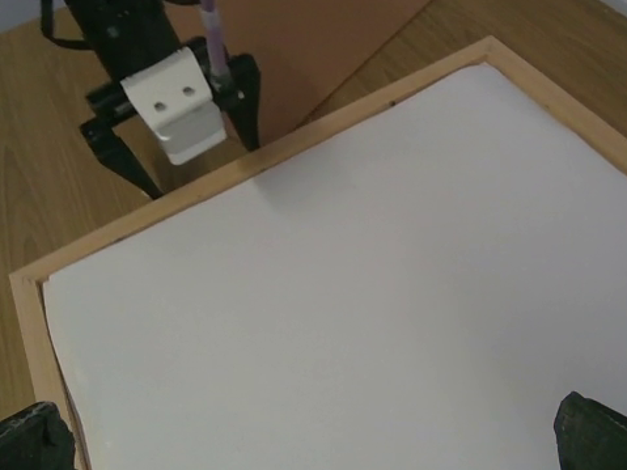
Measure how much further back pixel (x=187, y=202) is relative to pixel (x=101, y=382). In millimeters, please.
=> With pixel (x=101, y=382) set to zero depth, pixel (x=187, y=202) sits at 78 mm.
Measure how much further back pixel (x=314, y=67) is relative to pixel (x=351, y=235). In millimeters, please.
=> With pixel (x=351, y=235) set to zero depth, pixel (x=314, y=67) sits at 112 mm.
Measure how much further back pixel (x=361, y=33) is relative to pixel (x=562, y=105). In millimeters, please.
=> With pixel (x=562, y=105) set to zero depth, pixel (x=361, y=33) sits at 99 mm.
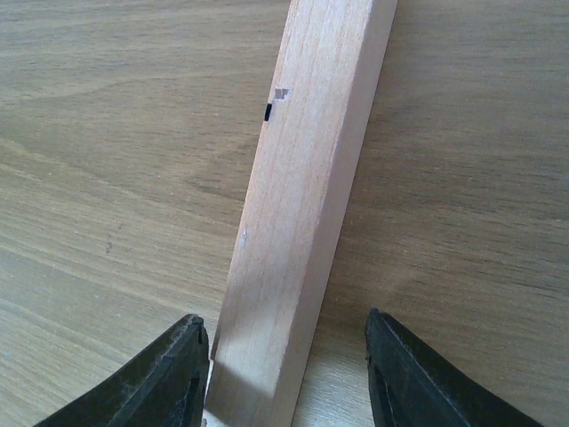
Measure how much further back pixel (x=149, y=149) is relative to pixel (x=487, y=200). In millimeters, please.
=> With pixel (x=487, y=200) set to zero depth, pixel (x=149, y=149) sits at 41 mm.
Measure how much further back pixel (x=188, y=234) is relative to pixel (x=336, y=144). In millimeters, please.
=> With pixel (x=336, y=144) set to zero depth, pixel (x=188, y=234) sits at 43 mm.
